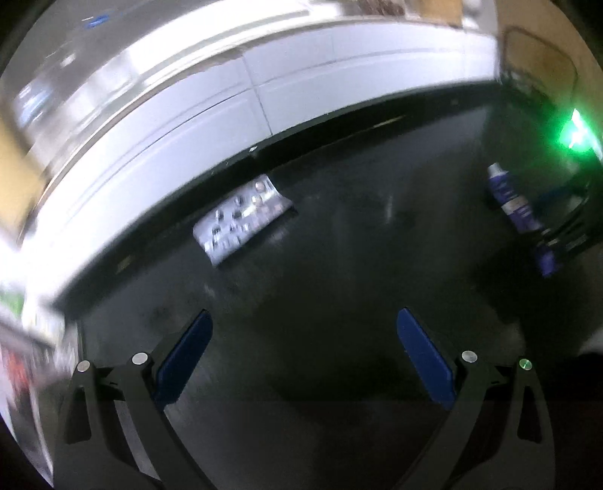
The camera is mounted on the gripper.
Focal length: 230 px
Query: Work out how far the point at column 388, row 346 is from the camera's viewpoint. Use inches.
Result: Approximately 6.4 in.
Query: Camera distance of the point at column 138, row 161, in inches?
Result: Approximately 8.3 in.
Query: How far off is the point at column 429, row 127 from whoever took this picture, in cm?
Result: Approximately 29.9 cm.
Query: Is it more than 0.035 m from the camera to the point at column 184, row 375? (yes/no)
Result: Yes.
